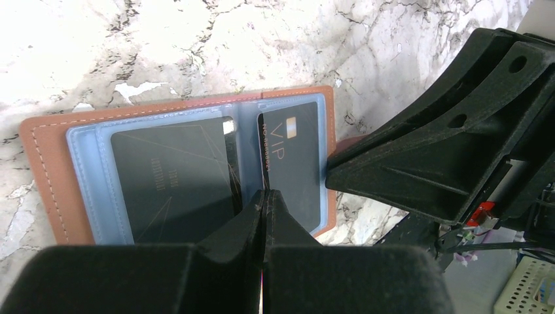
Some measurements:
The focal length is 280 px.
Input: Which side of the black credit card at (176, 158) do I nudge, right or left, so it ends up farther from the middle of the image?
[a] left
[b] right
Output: b
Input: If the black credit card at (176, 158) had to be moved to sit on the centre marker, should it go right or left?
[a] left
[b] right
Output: b
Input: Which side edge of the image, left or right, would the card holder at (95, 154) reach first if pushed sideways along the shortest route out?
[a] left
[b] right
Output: a
